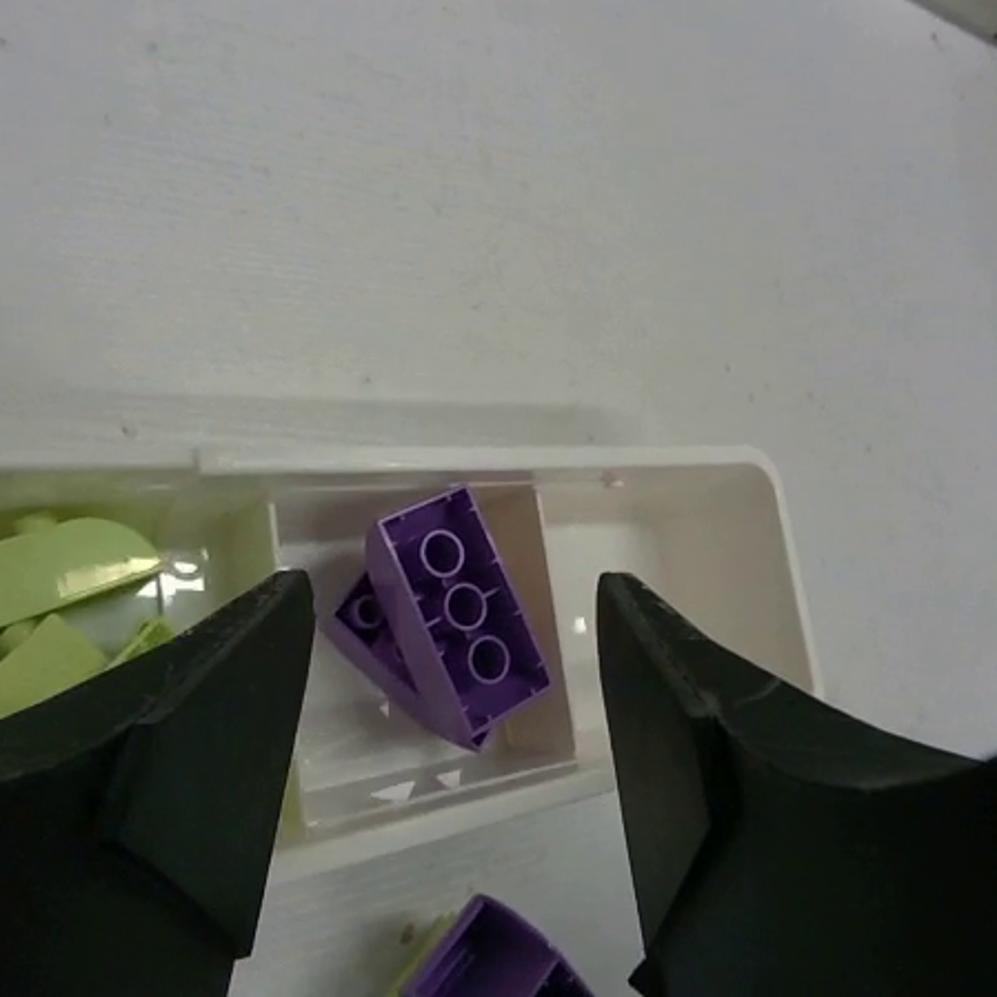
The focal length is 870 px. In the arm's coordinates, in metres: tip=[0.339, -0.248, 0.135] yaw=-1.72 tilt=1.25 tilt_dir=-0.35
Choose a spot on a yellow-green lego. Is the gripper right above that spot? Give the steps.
Yellow-green lego: pixel (47, 567)
Where the gripper would land: (254, 668)
Error right in the image ≈ -0.060 m
Error up in the image ≈ 0.016 m
Image right, in the arm's axes = (cos(yaw), sin(yaw)) = (cos(-1.72), sin(-1.72)) = (-0.149, -0.989)
Image up, in the arm's axes = (-sin(yaw), cos(yaw)) = (0.989, -0.149)
Move = error right × image right + error up × image up = -0.060 × (-0.149, -0.989) + 0.016 × (0.989, -0.149) = (0.025, 0.057) m
Target = tip + move = (0.339, -0.248) + (0.025, 0.057) = (0.364, -0.191) m
Length of the move = √(0.025² + 0.057²) = 0.062 m
Lined up (within 0.02 m)? 0.062 ≥ 0.02, so no
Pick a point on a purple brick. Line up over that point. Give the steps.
Purple brick: pixel (462, 633)
Where the gripper would land: (254, 668)
Error right in the image ≈ 0.045 m
Error up in the image ≈ 0.007 m
Image right, in the arm's axes = (cos(yaw), sin(yaw)) = (cos(-1.72), sin(-1.72)) = (-0.149, -0.989)
Image up, in the arm's axes = (-sin(yaw), cos(yaw)) = (0.989, -0.149)
Move = error right × image right + error up × image up = 0.045 × (-0.149, -0.989) + 0.007 × (0.989, -0.149) = (0.000, -0.046) m
Target = tip + move = (0.339, -0.248) + (0.000, -0.046) = (0.339, -0.294) m
Length of the move = √(0.000² + (-0.046)²) = 0.046 m
Lined up before the move (within 0.02 m)? 0.046 ≥ 0.02, so no
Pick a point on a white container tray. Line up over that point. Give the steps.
White container tray: pixel (685, 518)
Where the gripper would land: (254, 668)
Error right in the image ≈ 0.155 m
Error up in the image ≈ 0.062 m
Image right, in the arm's axes = (cos(yaw), sin(yaw)) = (cos(-1.72), sin(-1.72)) = (-0.149, -0.989)
Image up, in the arm's axes = (-sin(yaw), cos(yaw)) = (0.989, -0.149)
Move = error right × image right + error up × image up = 0.155 × (-0.149, -0.989) + 0.062 × (0.989, -0.149) = (0.038, -0.163) m
Target = tip + move = (0.339, -0.248) + (0.038, -0.163) = (0.377, -0.411) m
Length of the move = √(0.038² + (-0.163)²) = 0.167 m
Lined up before the move (within 0.02 m)? 0.167 ≥ 0.02, so no
